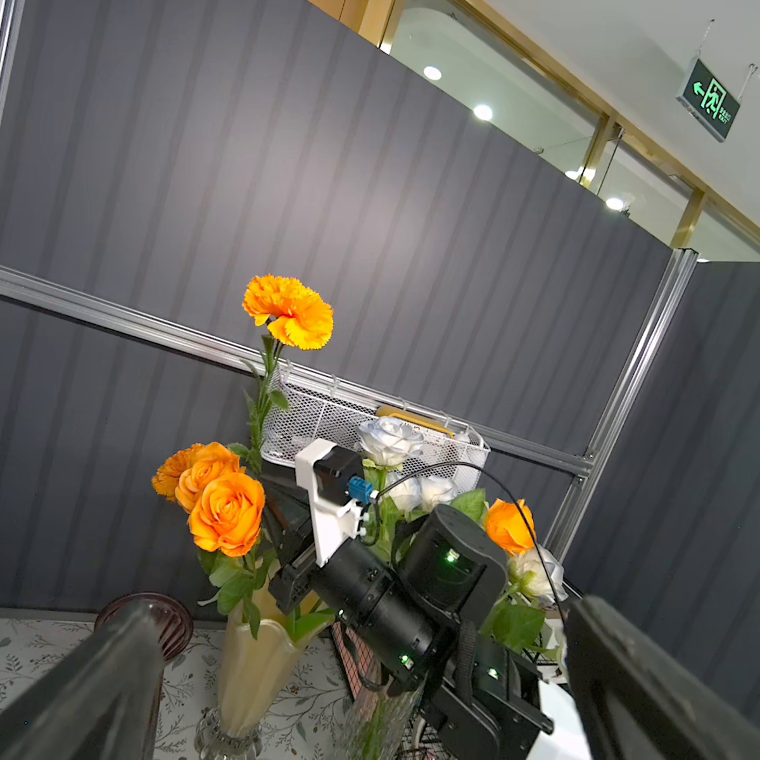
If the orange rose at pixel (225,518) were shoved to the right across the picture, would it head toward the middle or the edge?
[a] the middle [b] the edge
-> [a] the middle
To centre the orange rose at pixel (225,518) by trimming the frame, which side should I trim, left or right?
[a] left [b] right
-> [b] right
